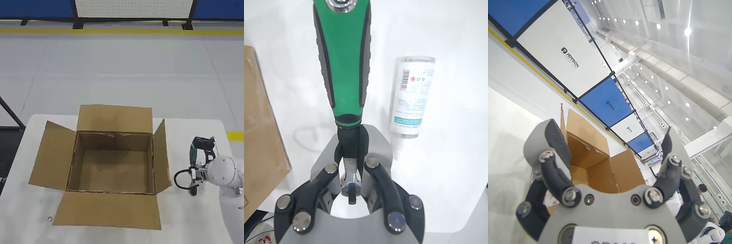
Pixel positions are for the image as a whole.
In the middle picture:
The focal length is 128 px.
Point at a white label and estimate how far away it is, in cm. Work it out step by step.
Pixel: (412, 97)
Opposite edges: (404, 133), (417, 61)
Span in pixels = √((417 - 404)² + (133 - 61)²) = 73 px
Physical span ≈ 8.5 cm
Distance = focal length · physical span / span in pixels = 128 · 8.5 / 73 = 14.9 cm
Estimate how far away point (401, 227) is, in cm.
5.8
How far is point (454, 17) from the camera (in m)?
0.13
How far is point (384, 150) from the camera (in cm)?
9.5
